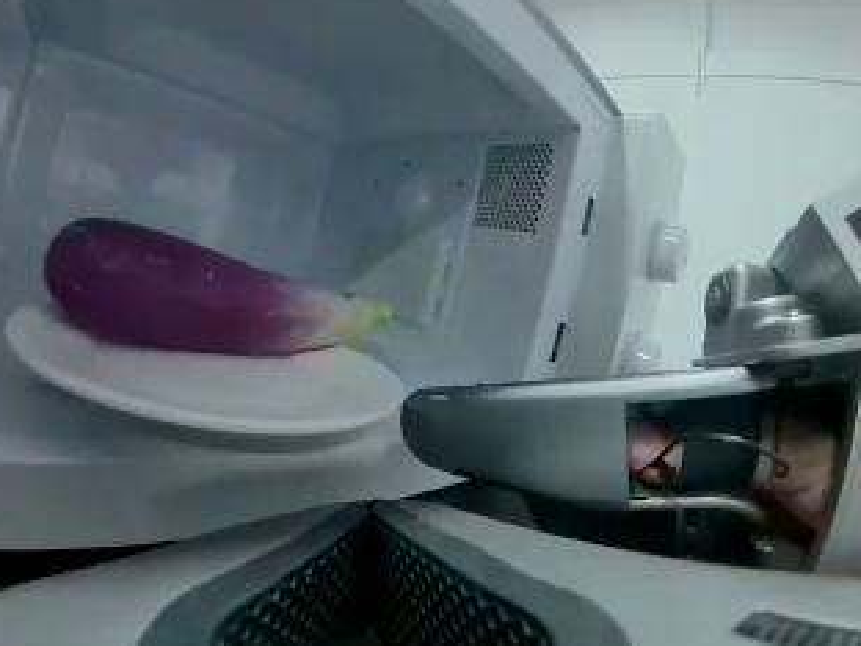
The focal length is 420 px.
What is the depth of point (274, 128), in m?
0.36
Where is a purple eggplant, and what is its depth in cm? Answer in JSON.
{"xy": [122, 282], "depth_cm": 13.6}
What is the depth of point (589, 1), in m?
1.94
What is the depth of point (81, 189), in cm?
28.2
